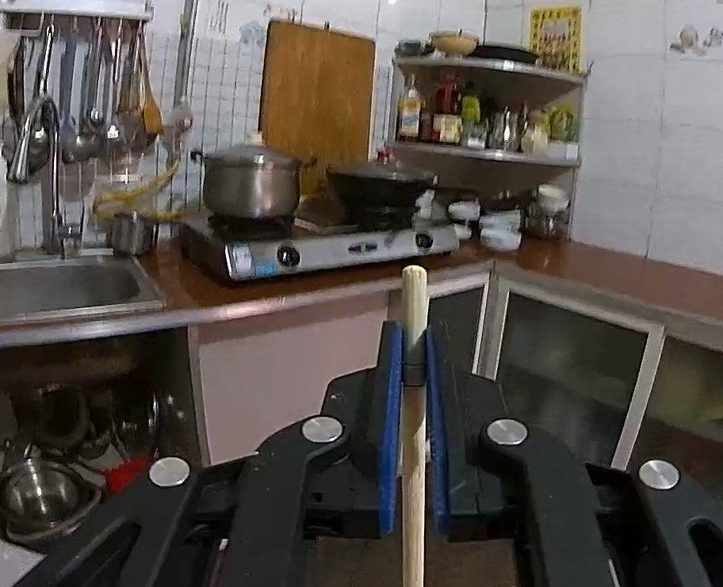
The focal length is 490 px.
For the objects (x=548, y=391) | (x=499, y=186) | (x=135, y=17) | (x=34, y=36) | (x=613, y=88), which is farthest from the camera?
(x=499, y=186)

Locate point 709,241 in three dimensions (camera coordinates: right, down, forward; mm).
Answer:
(1187, -138, 1368)

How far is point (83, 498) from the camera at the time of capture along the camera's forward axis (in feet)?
3.38

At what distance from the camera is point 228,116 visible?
139.2 centimetres

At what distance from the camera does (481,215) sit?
6.213ft

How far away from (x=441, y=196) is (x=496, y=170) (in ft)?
0.84

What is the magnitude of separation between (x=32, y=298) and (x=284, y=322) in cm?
55.9

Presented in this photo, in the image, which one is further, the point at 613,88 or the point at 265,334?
the point at 613,88

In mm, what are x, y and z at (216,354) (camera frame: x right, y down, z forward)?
(-302, 133, 992)

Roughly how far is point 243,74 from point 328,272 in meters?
0.71

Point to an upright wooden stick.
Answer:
(414, 473)

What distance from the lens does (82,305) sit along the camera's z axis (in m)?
0.84

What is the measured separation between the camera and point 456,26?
184.6 cm

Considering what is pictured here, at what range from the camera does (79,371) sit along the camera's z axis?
33.87 inches

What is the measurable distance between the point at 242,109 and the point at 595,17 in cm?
138.1

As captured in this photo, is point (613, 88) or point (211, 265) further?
point (613, 88)

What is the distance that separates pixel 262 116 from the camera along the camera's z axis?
4.755 ft

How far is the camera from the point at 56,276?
969mm
